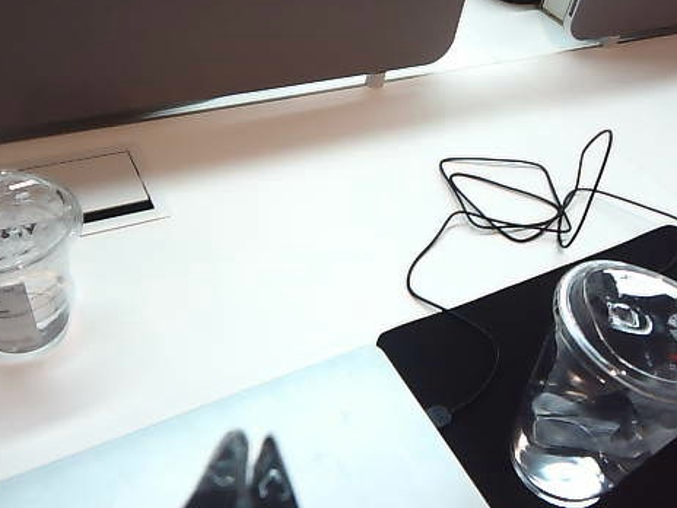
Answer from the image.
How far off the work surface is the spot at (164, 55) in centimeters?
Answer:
Approx. 8.2 centimetres.
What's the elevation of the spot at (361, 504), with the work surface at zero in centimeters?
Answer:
Approx. 1.9 centimetres.
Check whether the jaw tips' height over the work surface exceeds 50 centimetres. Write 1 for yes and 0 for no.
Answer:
0.
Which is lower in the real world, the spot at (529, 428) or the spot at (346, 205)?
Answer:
The spot at (346, 205).
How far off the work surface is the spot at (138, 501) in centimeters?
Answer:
Approx. 1.9 centimetres.
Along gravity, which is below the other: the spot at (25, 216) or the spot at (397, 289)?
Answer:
The spot at (397, 289).
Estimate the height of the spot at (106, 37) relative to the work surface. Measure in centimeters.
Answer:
Approx. 10.8 centimetres.
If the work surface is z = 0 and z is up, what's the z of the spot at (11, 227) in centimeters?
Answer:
Approx. 10.6 centimetres.
